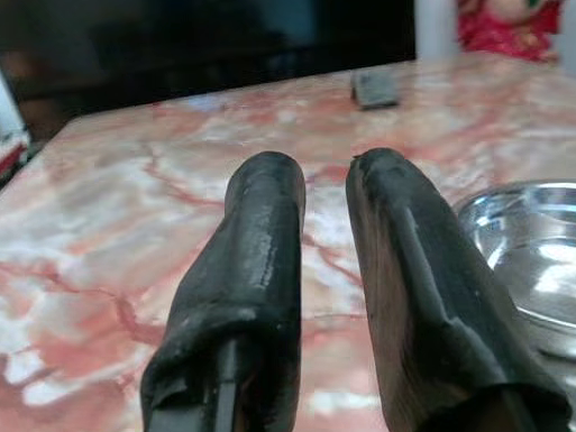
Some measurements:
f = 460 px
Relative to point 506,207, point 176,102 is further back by 63.7 centimeters.
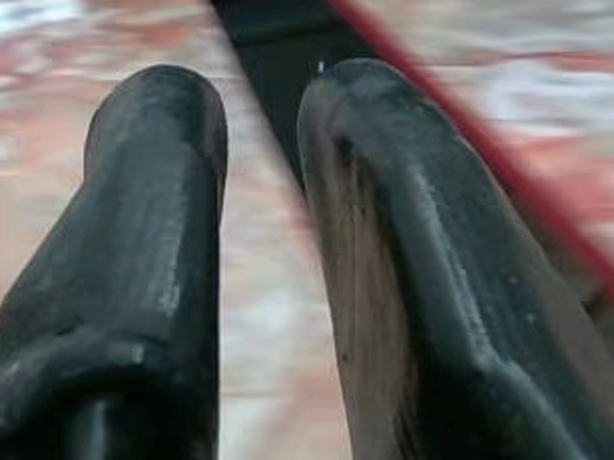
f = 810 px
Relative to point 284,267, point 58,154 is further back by 11.7 centimeters.
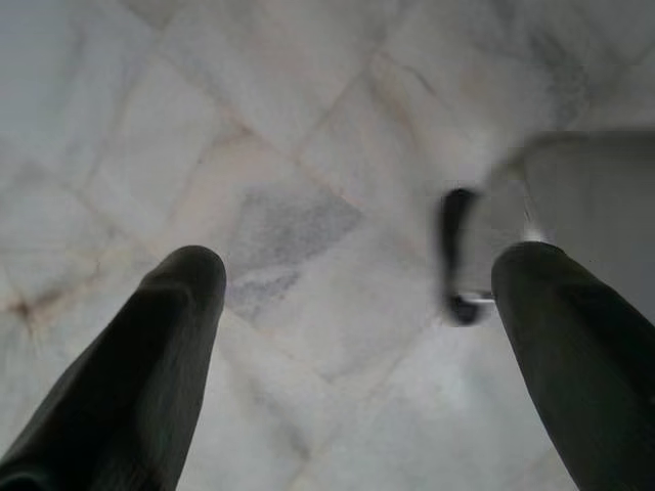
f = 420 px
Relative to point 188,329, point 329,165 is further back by 52.0 centimeters.
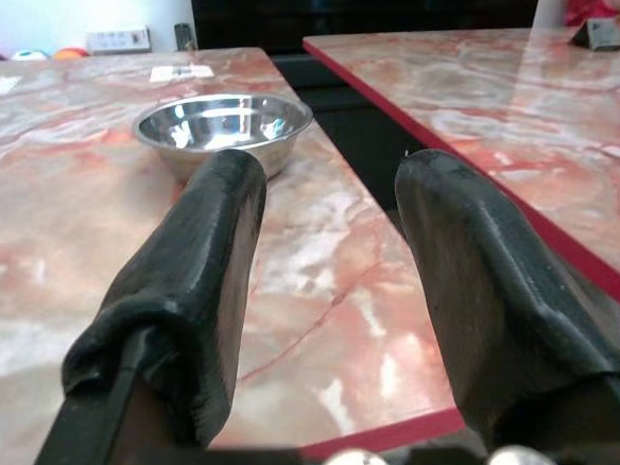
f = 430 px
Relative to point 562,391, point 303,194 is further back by 28.7 centimeters.
